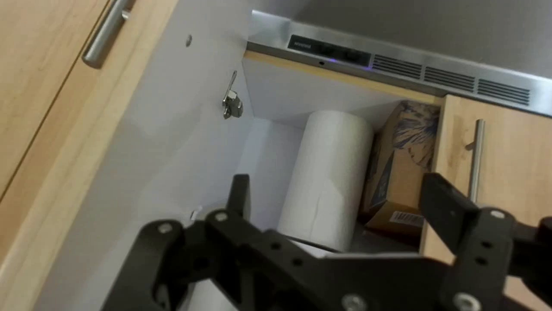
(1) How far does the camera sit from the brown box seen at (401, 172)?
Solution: About 53.7 cm
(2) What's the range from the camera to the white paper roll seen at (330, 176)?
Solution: About 66.0 cm
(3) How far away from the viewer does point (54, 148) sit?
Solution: About 51.5 cm
